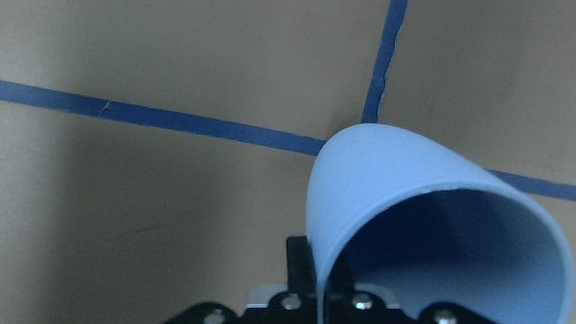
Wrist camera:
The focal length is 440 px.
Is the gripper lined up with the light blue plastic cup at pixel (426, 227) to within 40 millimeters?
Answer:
no
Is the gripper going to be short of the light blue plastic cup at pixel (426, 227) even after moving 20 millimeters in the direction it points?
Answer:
yes
